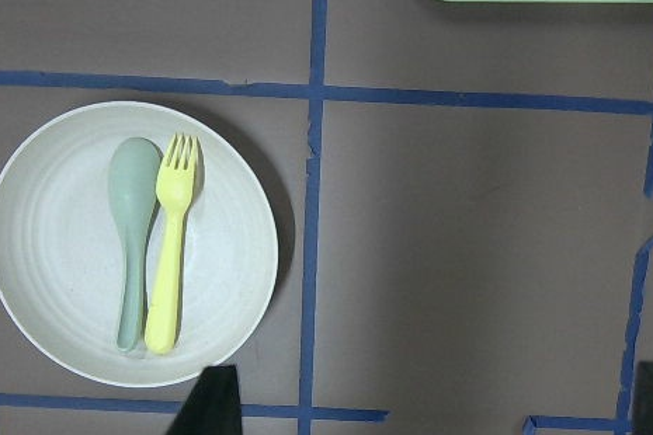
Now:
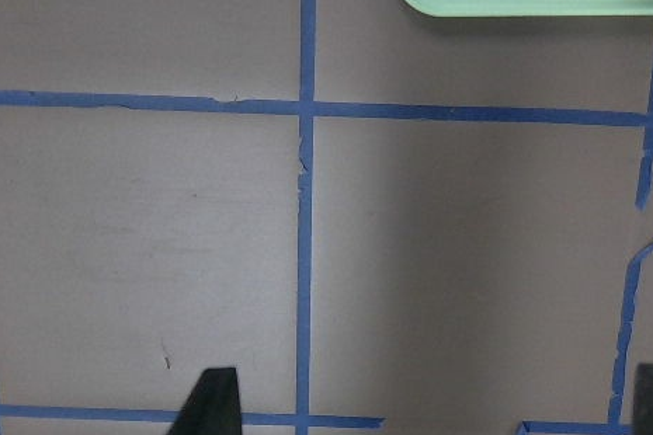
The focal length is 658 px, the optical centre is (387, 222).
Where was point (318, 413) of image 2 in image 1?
[321, 405]
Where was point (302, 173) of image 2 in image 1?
[311, 157]
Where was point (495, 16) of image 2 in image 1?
[504, 3]
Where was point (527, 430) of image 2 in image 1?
[534, 424]
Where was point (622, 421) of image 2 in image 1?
[630, 417]
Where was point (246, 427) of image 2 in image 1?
[247, 420]
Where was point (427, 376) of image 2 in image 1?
[433, 368]
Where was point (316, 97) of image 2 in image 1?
[326, 81]
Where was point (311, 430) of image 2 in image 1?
[313, 422]
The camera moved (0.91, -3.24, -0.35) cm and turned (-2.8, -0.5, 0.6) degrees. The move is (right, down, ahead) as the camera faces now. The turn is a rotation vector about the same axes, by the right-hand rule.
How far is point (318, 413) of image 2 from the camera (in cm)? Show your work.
Match in image 1: (321, 405)
Lens distortion: small
With the camera's turn undone = (321, 405) rotated by (2.8, 0.5, -0.6) degrees = (329, 371)
Disparity in y = 371 - 413 = -42 px
Pixels from centre = 371 - 222 = 149 px
Depth = (focal length * move down - pixels from centre * move ahead) / disparity = (658 * (-3.24) - 149 * (-0.35)) / (-42) = (-2131.92 - (-52.15)) / (-42) = -2079.77 / (-42) = 49.5 cm
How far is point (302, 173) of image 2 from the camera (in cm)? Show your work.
Match in image 1: (311, 157)
Lens distortion: small
With the camera's turn undone = (311, 157) rotated by (2.8, 0.5, -0.6) degrees = (316, 125)
Disparity in y = 125 - 173 = -48 px
Pixels from centre = 125 - 222 = -97 px
Depth = (focal length * move down - pixels from centre * move ahead) / disparity = (658 * (-3.24) - (-97) * (-0.35)) / (-48) = (-2131.92 - 33.95) / (-48) = -2165.87 / (-48) = 45.1 cm
